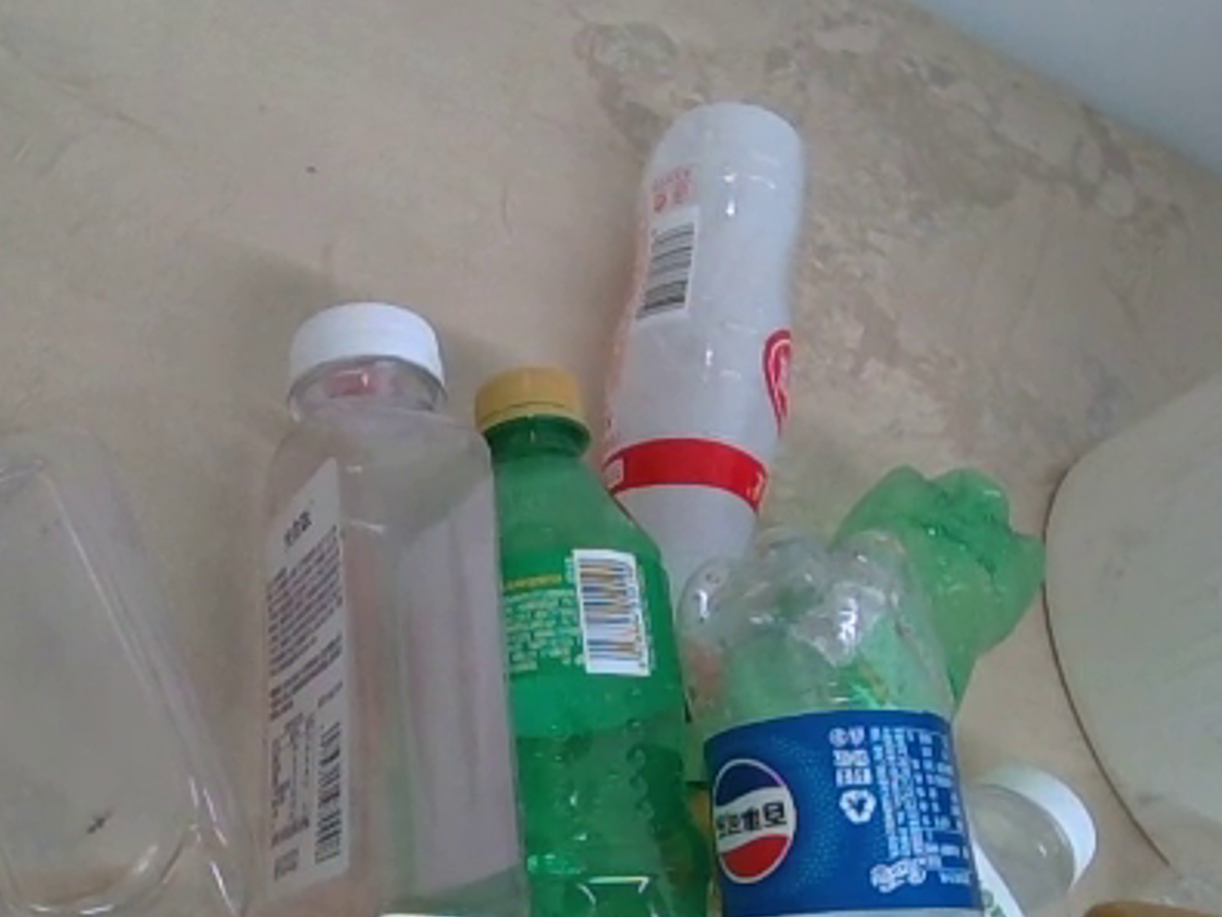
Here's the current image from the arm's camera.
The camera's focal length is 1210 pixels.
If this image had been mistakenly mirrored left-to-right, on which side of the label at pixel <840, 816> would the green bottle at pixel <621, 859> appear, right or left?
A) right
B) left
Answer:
A
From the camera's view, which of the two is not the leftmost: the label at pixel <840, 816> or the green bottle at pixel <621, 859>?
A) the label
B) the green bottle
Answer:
A
